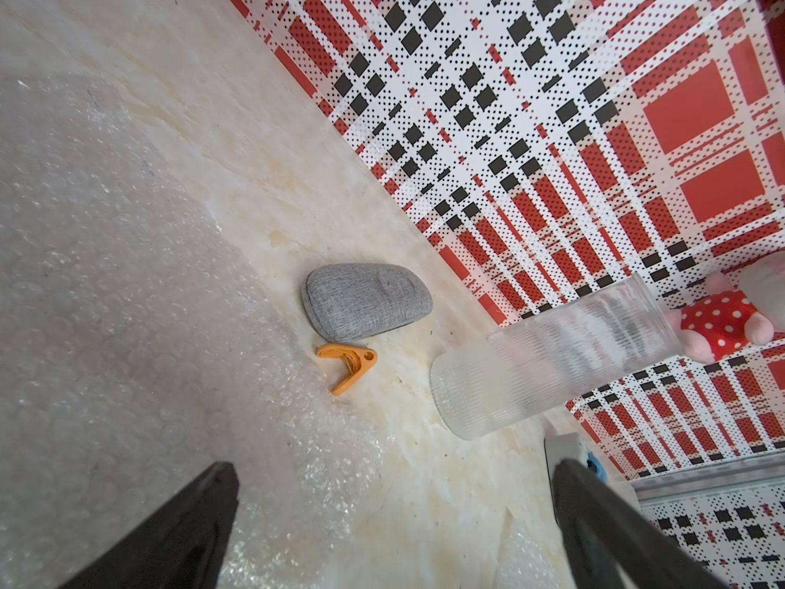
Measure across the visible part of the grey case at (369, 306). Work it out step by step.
Actual size ≈ 5.7 cm
Opposite edges: (356, 263), (377, 333)
Apparent size = √((377 - 356)² + (333 - 263)²) = 73 px
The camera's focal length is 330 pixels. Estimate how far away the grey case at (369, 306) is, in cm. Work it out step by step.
Depth = focal length · actual size / apparent size = 330 · 5.7 / 73 = 25.8 cm
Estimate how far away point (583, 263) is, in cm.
54.0
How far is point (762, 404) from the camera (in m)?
0.59
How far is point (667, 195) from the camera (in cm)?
45.3
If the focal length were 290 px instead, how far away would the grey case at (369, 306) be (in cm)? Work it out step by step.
Depth = focal length · actual size / apparent size = 290 · 5.7 / 73 = 22.6 cm
